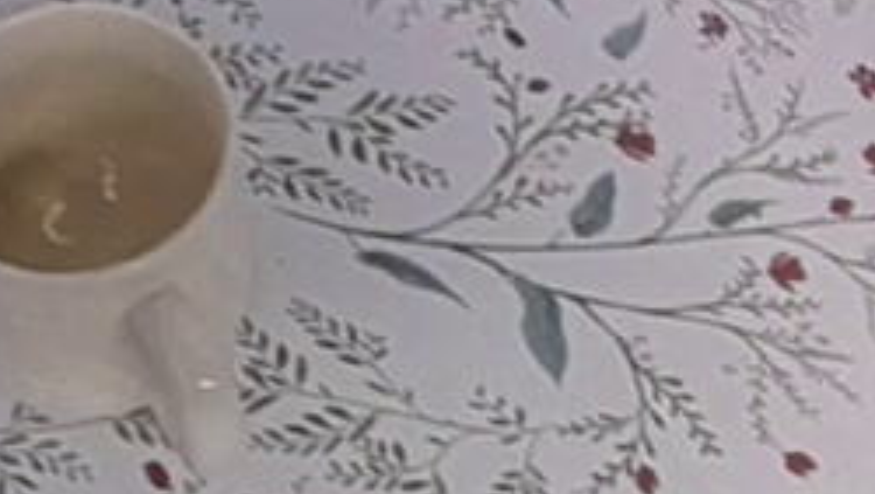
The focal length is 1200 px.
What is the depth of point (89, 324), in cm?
30.4
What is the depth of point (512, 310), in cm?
39.9
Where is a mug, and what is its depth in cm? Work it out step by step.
Position in the image: (75, 180)
Opposite edges: (82, 5), (82, 415)
Size in pixels = 415 - 5 = 410 px
Actual size ≈ 12.0 cm
Distance from the camera = focal length * actual size / size in pixels = 1200 * 12.0 / 410 = 35.1 cm
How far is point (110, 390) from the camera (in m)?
0.34
